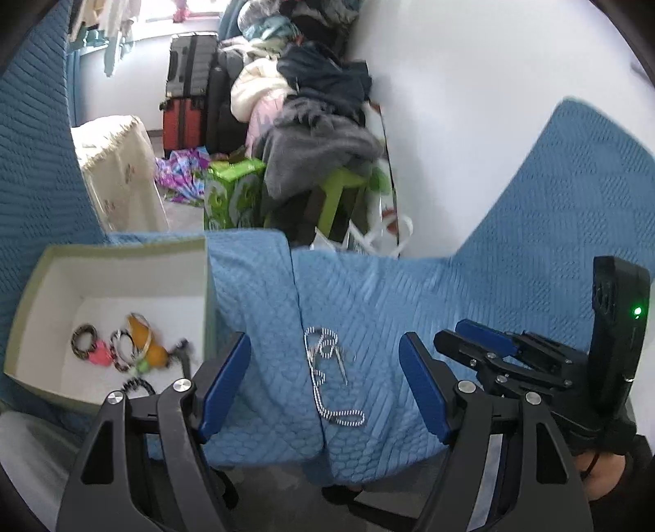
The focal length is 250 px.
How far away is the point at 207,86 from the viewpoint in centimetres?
99.1

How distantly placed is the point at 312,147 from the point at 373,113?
1.381ft

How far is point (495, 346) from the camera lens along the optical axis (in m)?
0.158

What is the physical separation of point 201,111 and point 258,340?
141.1 cm

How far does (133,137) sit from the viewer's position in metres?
0.450

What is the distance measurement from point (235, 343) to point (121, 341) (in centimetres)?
25.8

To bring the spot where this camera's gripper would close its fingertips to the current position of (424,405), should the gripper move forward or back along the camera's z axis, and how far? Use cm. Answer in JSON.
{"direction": "back", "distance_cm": 5.2}

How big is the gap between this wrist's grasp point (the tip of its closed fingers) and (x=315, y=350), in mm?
184

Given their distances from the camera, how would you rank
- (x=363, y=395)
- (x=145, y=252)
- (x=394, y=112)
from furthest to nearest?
(x=394, y=112)
(x=363, y=395)
(x=145, y=252)

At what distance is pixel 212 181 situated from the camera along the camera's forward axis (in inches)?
26.31

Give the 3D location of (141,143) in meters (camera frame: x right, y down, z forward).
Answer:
(-0.509, -0.350, 0.493)

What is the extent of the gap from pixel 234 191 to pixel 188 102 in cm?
91.7

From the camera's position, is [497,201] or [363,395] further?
[497,201]

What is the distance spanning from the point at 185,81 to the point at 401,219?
1326mm

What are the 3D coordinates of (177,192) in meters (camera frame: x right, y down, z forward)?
(-0.720, -0.382, 1.040)

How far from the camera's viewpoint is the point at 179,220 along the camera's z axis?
0.971 meters

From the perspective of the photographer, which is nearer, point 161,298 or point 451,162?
point 161,298

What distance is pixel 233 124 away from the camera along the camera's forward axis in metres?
1.112

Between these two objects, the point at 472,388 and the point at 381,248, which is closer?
the point at 472,388

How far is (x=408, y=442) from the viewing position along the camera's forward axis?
0.243m

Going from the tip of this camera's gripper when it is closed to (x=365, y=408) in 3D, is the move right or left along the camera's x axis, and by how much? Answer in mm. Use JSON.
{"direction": "right", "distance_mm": 48}

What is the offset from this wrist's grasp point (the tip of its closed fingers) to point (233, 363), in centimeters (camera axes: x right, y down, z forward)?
(-3.7, 0.3, -3.7)

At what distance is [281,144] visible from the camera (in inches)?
25.74

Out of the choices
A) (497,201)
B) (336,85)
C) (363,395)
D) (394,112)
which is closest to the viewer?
(363,395)

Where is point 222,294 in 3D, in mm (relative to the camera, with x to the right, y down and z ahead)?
(-139, 33, 324)

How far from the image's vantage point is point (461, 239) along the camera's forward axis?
1.937 ft

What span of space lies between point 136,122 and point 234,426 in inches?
29.47
